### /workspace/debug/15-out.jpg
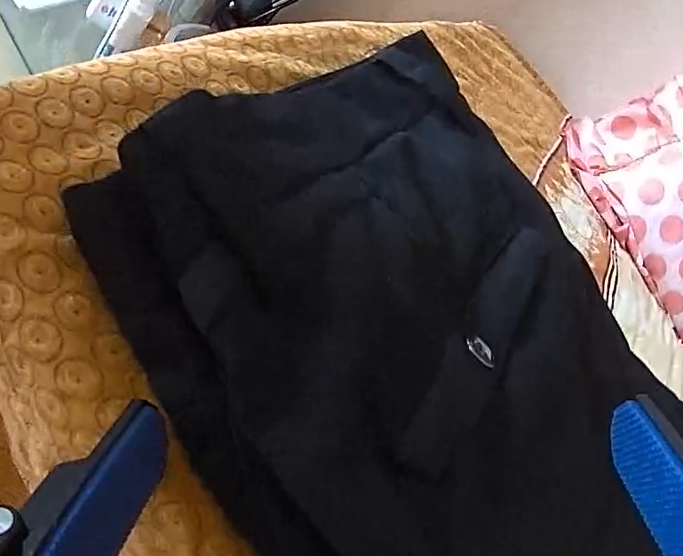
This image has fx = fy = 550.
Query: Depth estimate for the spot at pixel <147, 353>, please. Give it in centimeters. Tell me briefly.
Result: Approximately 12.2 cm.
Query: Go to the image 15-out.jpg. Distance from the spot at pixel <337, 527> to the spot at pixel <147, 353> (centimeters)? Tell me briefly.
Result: Around 5.8 cm.
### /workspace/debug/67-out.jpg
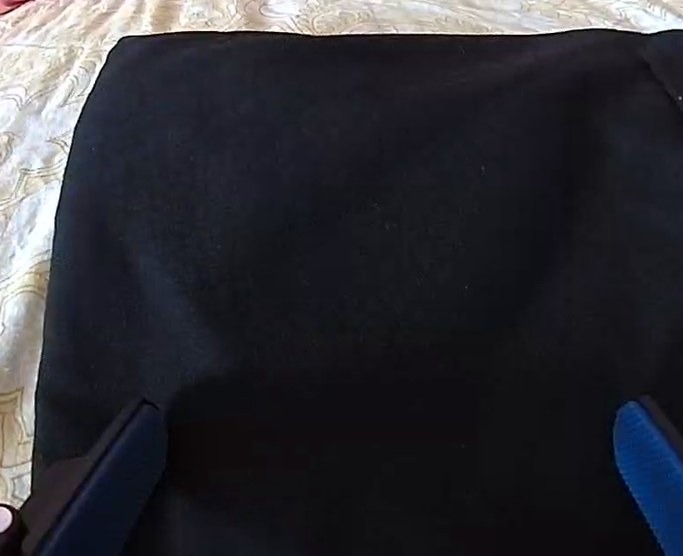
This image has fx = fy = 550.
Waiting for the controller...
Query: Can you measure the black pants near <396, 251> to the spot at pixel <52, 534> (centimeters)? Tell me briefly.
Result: About 9.6 cm, straight-line.
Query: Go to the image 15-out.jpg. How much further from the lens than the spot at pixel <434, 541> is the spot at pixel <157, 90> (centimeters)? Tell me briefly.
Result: The spot at pixel <157, 90> is farther by 4.0 cm.
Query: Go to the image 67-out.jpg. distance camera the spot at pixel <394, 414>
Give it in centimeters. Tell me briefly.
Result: Depth: 11.1 cm.
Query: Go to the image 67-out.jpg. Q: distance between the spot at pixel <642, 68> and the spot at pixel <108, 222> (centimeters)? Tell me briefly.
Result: I get 19.6 cm.
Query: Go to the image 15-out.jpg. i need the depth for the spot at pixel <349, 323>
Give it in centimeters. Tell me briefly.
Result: 13.3 cm from the camera.
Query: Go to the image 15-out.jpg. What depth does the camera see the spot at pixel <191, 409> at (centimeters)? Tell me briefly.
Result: That's 12.0 cm.
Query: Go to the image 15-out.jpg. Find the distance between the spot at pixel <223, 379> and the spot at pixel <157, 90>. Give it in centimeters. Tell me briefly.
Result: It comes to 10.2 cm.
